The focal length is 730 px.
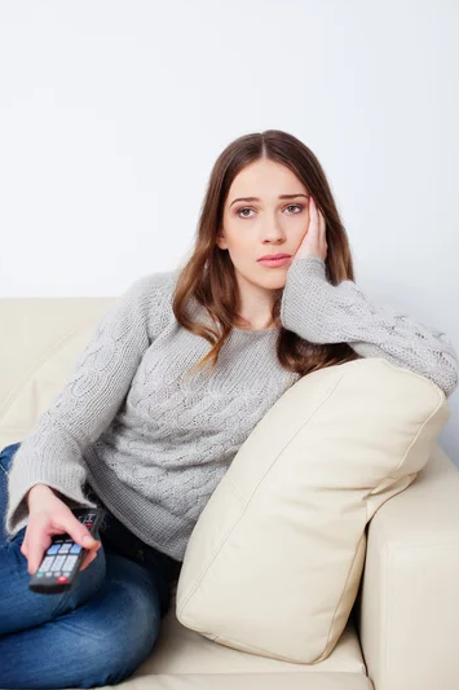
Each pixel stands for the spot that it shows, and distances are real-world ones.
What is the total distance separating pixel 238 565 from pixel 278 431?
21 centimetres

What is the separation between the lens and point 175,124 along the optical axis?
1923 millimetres

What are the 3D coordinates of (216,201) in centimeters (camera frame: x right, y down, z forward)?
(-3, -28, 142)

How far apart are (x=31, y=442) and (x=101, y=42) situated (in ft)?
3.93

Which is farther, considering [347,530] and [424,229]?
[424,229]

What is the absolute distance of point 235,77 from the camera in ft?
6.22

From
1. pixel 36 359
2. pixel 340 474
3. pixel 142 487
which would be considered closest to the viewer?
pixel 340 474

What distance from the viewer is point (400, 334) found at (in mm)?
1249

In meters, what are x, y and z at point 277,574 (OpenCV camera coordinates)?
(0.07, 0.33, 1.06)

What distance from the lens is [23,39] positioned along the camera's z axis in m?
1.93

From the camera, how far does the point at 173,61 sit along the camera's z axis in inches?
75.0

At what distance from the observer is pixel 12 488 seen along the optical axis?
1.13 m

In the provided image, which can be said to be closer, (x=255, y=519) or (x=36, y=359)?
(x=255, y=519)

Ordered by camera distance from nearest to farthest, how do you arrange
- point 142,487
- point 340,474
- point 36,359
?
point 340,474 → point 142,487 → point 36,359

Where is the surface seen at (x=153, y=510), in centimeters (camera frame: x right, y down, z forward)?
(-14, 31, 137)

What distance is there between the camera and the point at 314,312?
4.33ft

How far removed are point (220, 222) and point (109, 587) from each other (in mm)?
710

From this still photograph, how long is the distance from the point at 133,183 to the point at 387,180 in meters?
0.68

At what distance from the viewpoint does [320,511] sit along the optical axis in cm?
105

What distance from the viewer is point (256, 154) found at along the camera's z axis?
4.55 feet

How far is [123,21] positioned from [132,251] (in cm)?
60

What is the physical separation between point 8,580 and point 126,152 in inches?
47.8
